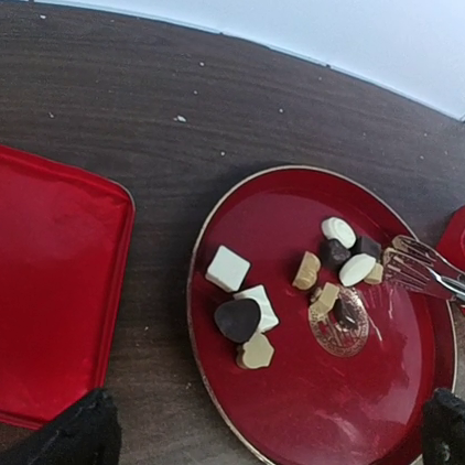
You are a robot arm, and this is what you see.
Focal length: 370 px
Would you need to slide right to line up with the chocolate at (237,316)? No.
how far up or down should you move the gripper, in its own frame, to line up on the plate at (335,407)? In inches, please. Down 6.7in.
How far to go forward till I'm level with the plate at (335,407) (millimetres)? 130mm.
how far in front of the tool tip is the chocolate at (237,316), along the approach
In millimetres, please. 143mm.
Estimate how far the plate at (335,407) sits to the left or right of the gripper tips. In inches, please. Right 2.2in.
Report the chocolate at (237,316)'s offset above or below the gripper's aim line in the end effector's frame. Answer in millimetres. Down 79mm.
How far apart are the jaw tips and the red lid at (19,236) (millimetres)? 221mm.
